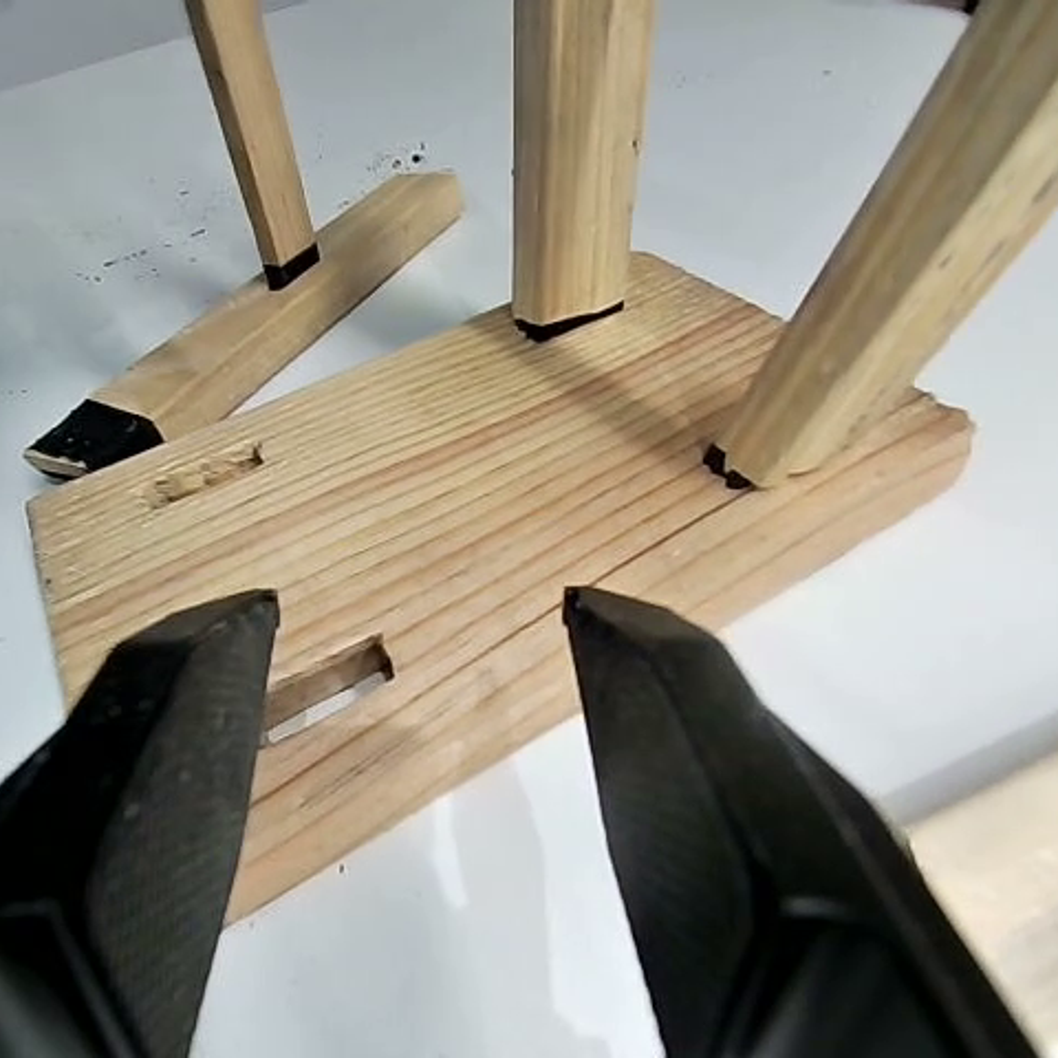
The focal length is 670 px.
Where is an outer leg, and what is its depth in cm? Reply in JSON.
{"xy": [239, 49], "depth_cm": 22.4}
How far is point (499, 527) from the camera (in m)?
0.167
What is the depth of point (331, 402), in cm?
21.0
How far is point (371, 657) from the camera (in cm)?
15.3
